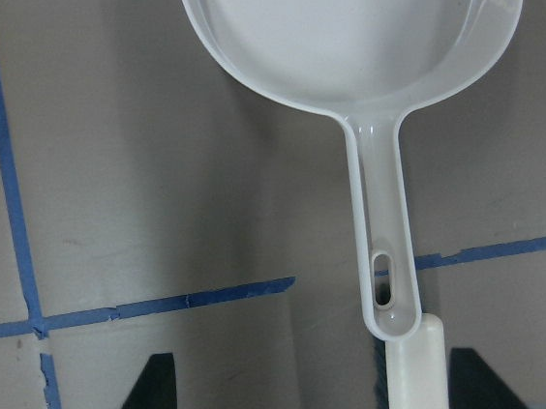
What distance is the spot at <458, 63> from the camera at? 30.7 centimetres
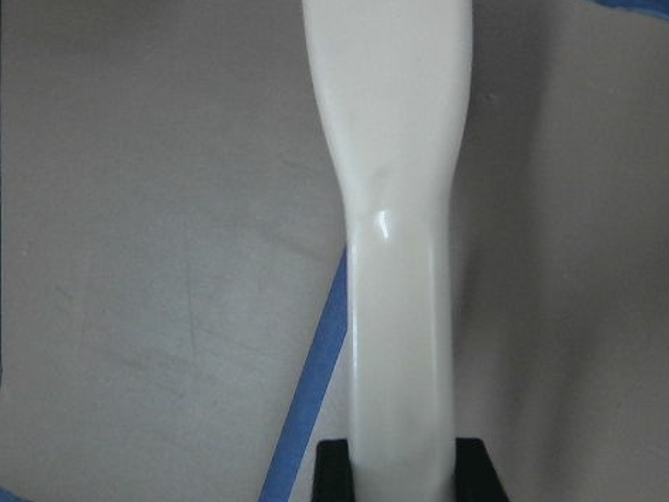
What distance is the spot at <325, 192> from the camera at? 21.8 centimetres
